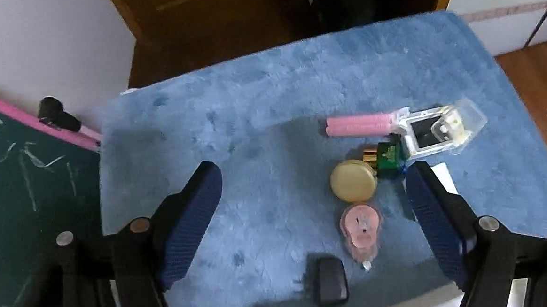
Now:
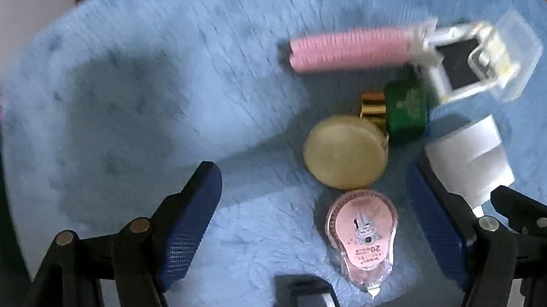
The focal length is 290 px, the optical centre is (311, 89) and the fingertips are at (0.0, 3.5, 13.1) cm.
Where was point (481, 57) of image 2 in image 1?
[442, 127]
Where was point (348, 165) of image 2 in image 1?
[354, 188]
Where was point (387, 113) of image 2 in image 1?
[377, 160]
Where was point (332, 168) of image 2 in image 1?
[345, 189]
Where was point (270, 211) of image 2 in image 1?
[308, 213]
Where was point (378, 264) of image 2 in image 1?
[370, 247]
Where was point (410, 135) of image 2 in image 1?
[391, 174]
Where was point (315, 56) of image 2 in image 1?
[339, 127]
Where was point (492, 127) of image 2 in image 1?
[448, 173]
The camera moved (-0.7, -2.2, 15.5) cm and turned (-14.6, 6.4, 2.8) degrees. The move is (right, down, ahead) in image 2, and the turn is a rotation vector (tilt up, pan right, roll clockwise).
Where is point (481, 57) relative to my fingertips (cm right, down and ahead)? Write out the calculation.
Same point in image 1: (442, 127)
Lens distortion: too large to triangulate
Depth by eye ~ 19.9 cm
Right of the camera ~ 13.4 cm
Down from the camera ~ -2.5 cm
From the fingertips = (right, down, depth) - fingertips = (13.4, -2.5, 19.9) - (0.0, 3.5, 13.1) = (13.4, -6.0, 6.8) cm
Between the fingers? no
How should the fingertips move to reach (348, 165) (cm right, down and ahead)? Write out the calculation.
Same point in image 1: (354, 188)
Lens distortion: small
With the camera's turn undone = (354, 188) rotated by (14.6, -6.4, -2.8) degrees = (323, 109)
Disparity in y = 109 - 165 = -56 px
Pixels from centre = 109 - 89 = 20 px
Depth = (focal length * move down - pixels from centre * move ahead) / disparity = (290 * (-2.2) - 20 * 15.5) / (-56) = (-638 - 310) / (-56) = -948 / (-56) = 16.9 cm
Right of the camera = (x - centre x) * depth / focal length = (348 - 311) * 16.9 / 290 = 2.2 cm
Down from the camera = (y - centre y) * depth / focal length = (165 - 89) * 16.9 / 290 = 4.4 cm
From the fingertips = (right, down, depth) - fingertips = (2.2, 4.4, 16.9) - (0.0, 3.5, 13.1) = (2.2, 0.9, 3.8) cm
Between the fingers? no
